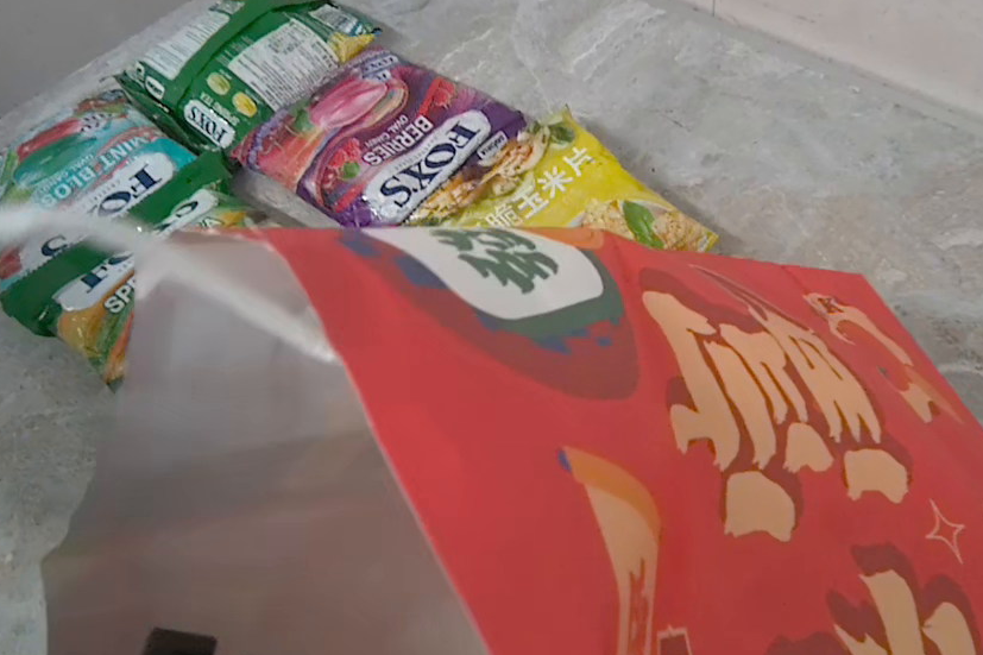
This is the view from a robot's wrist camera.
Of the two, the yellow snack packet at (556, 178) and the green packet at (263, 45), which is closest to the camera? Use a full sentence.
Of the yellow snack packet at (556, 178) and the green packet at (263, 45), the shallower in depth is the yellow snack packet.
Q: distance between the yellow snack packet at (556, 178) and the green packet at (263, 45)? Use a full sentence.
The distance of the yellow snack packet at (556, 178) from the green packet at (263, 45) is about 10.6 in.
